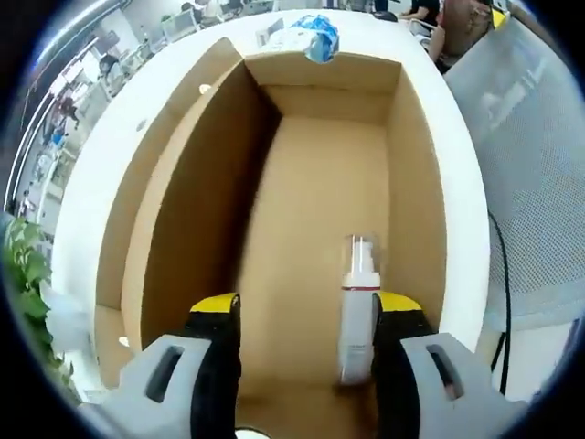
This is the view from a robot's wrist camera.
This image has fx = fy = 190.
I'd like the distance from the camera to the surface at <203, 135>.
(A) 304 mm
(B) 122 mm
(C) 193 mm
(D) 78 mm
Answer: (B) 122 mm
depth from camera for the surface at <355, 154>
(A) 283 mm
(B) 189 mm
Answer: (B) 189 mm
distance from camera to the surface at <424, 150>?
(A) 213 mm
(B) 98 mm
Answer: (B) 98 mm
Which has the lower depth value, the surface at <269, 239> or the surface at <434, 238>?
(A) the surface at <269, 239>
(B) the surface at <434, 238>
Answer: (B) the surface at <434, 238>
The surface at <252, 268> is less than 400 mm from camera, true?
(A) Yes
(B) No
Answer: (A) Yes
